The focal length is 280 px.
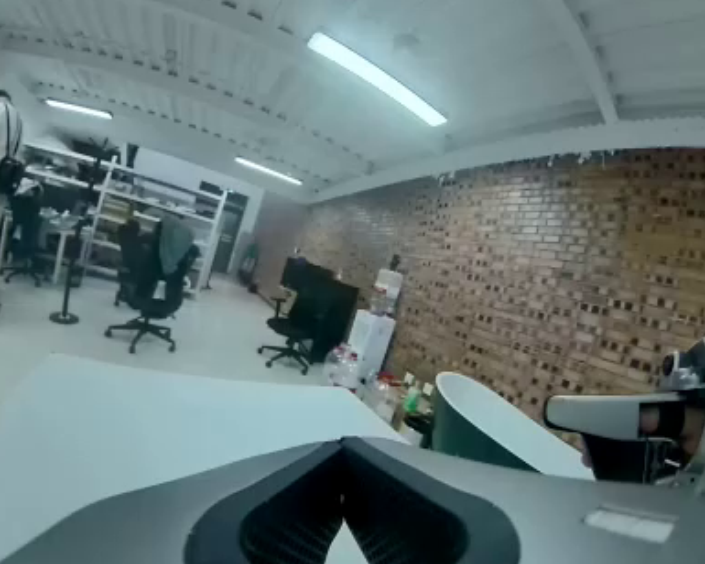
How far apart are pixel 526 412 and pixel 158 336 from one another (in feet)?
9.698

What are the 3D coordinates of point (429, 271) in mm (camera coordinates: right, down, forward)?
(703, -94, 2497)

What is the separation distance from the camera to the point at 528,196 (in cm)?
186.4

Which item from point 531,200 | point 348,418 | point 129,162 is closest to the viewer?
point 348,418

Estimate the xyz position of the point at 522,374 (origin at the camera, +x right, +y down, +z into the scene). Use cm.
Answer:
(111.5, 59.3, 161.0)

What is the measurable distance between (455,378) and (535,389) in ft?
1.722

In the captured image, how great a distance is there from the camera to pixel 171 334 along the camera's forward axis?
244.3 cm

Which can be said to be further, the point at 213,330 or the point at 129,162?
the point at 129,162

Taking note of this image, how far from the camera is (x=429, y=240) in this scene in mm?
2585

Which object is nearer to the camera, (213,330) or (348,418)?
(348,418)

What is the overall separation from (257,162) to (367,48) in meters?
2.864

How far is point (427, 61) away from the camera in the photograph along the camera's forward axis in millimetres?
1756

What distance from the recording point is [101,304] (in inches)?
94.85

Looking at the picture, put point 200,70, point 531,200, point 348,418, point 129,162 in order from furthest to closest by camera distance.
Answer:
1. point 129,162
2. point 200,70
3. point 531,200
4. point 348,418

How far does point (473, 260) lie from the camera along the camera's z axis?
215.3cm

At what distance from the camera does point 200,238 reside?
4.212 m

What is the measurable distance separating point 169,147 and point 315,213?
2.875 metres

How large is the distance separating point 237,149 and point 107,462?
16.126 feet

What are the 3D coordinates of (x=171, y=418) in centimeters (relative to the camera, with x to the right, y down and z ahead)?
(-32.2, 24.3, 40.5)

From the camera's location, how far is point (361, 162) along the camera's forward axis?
12.451 ft

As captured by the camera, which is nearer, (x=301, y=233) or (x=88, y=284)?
(x=88, y=284)

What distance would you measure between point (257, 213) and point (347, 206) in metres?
1.938

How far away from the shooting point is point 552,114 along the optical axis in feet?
5.859
